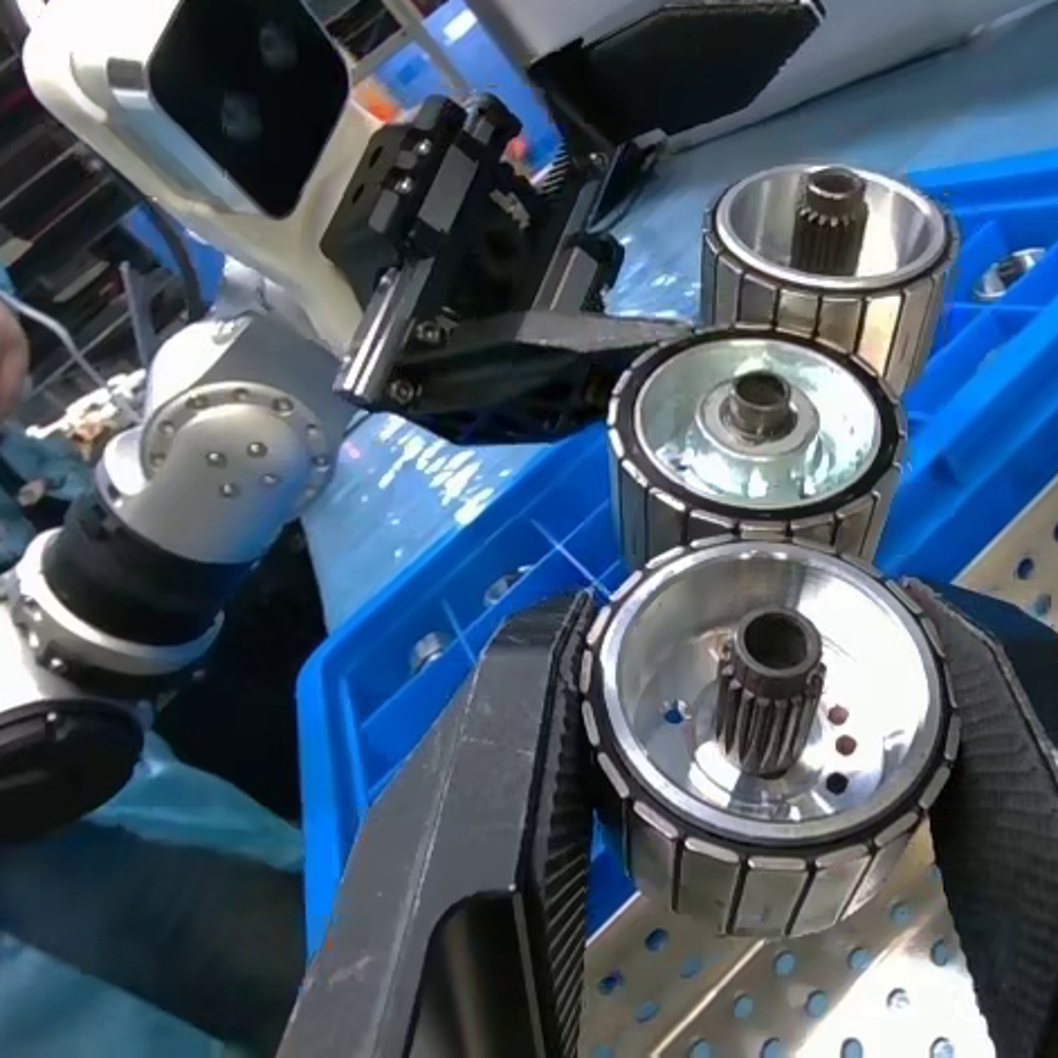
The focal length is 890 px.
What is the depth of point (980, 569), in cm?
22.4
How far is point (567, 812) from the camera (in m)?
0.073
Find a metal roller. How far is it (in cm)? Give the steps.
Pixel: (832, 254)
Edge pixels: (705, 215), (942, 302)
Apparent size = √((942 − 705)² + (302 − 215)²) = 252 px
True size ≈ 3.5 cm
Depth = focal length × true size / apparent size = 890 × 3.5 / 252 = 12.4 cm
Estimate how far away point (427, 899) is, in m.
0.059
